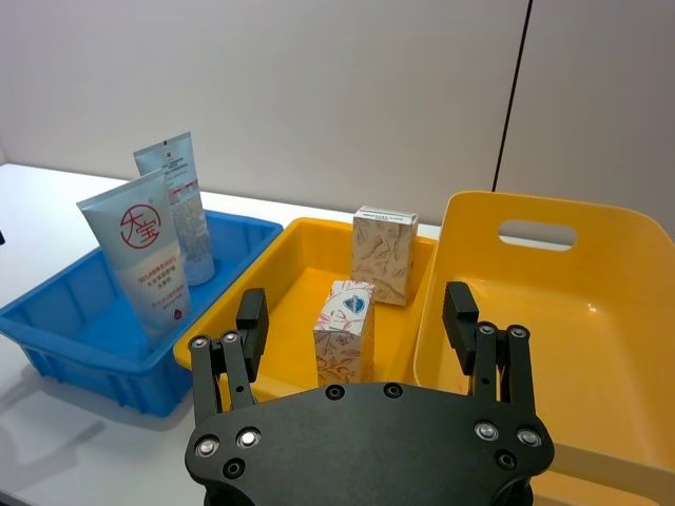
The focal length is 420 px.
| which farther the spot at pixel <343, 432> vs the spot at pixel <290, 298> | the spot at pixel <290, 298> |
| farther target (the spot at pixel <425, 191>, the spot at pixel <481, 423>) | the spot at pixel <425, 191> |
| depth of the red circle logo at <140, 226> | 330 mm |
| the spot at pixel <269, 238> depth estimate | 447 mm |
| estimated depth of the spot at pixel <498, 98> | 465 mm |
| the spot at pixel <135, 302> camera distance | 352 mm |
